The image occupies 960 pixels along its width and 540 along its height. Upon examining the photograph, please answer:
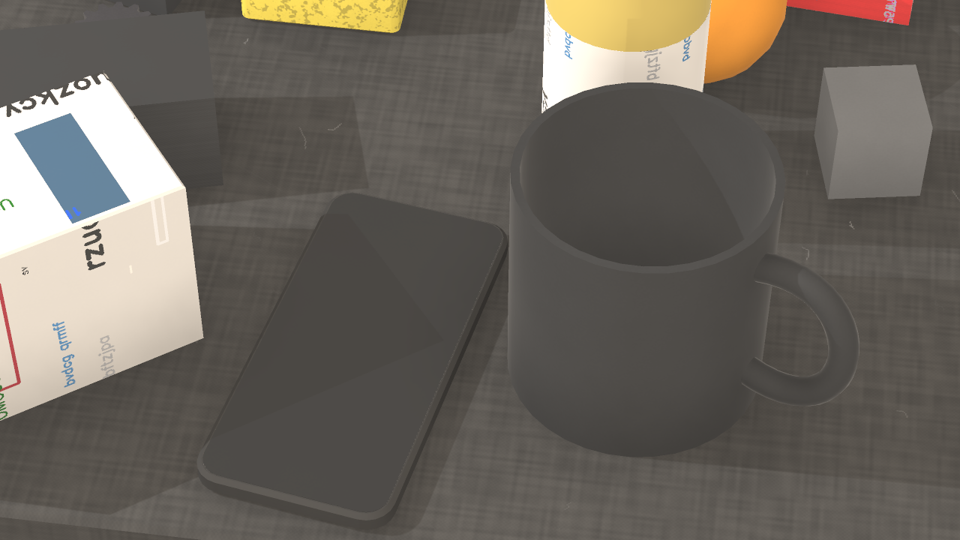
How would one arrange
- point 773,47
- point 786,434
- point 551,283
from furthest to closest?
1. point 773,47
2. point 786,434
3. point 551,283

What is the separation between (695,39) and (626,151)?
4.5 cm

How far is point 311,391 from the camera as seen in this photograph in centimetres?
81.4

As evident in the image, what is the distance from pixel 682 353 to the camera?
77.0cm

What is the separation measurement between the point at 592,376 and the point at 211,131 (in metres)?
0.183

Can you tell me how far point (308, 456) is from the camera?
794mm

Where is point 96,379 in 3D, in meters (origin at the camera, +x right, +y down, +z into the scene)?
(-0.131, 0.037, 0.826)

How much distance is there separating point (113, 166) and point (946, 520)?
0.296 meters

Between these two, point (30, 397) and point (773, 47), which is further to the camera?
point (773, 47)

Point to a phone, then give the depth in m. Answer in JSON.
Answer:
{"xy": [355, 361], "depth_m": 0.823}

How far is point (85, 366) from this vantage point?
818 millimetres

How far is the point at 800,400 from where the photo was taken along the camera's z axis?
31.04 inches

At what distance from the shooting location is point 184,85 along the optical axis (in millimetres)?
867

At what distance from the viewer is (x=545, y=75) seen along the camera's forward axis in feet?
2.784

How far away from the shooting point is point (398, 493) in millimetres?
786

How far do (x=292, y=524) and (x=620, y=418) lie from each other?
11.2 cm

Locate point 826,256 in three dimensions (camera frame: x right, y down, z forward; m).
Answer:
(0.125, -0.005, 0.870)

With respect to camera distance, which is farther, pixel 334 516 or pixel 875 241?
pixel 875 241
